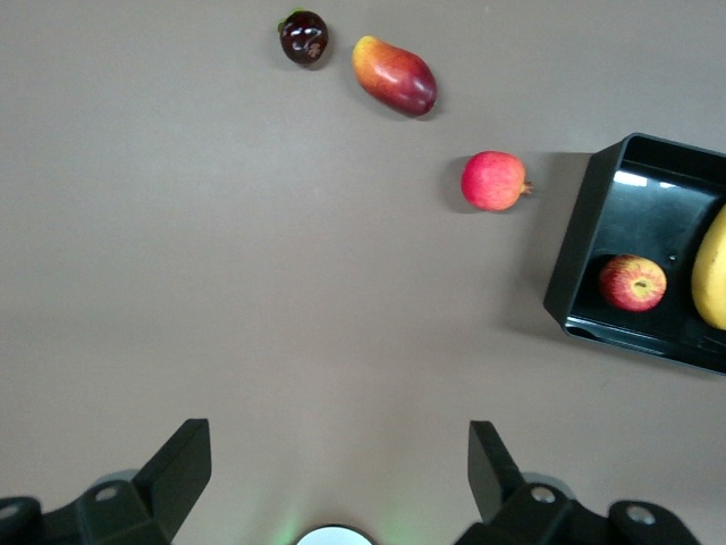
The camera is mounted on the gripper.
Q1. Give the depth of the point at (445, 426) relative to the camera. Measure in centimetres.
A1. 66.1 cm

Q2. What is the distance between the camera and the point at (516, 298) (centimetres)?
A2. 62.2 cm

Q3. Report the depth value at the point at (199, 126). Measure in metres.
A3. 0.606 m

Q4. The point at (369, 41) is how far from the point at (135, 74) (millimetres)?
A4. 326 mm

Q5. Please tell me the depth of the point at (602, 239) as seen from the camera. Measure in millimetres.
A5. 600 mm

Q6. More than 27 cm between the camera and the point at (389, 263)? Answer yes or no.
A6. yes

